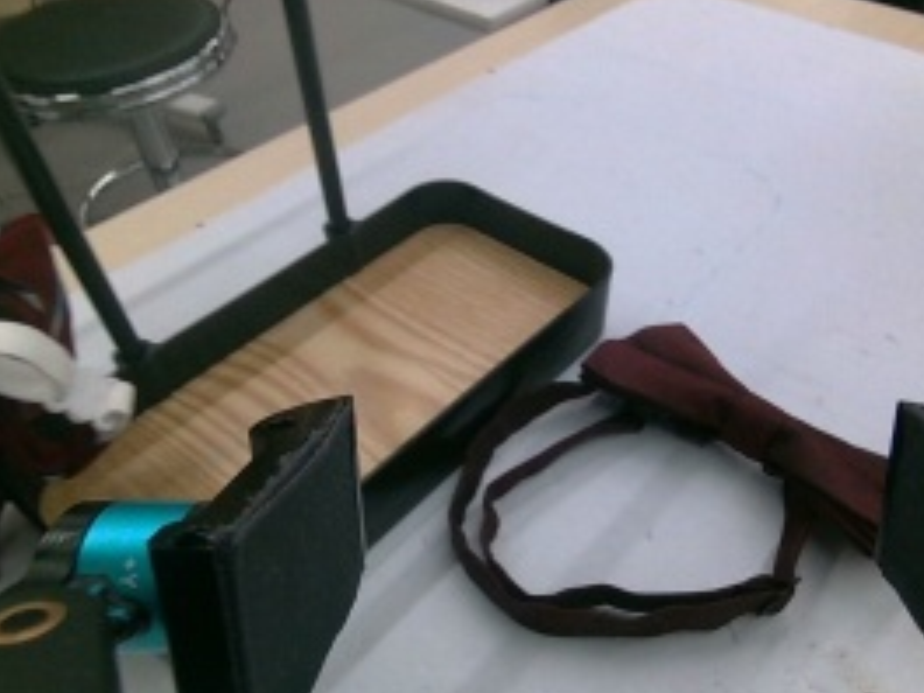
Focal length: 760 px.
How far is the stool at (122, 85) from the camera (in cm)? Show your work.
Actual size ~ 25.4 cm
Edges: (53, 120), (229, 33)
Size in pixels = sqrt((229 - 53)**2 + (120 - 33)**2) = 196 px
Depth = focal length * actual size / size in pixels = 760 * 25.4 / 196 = 98.5 cm
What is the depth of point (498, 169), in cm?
37.9
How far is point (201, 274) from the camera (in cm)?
32.5
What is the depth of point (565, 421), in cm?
26.9
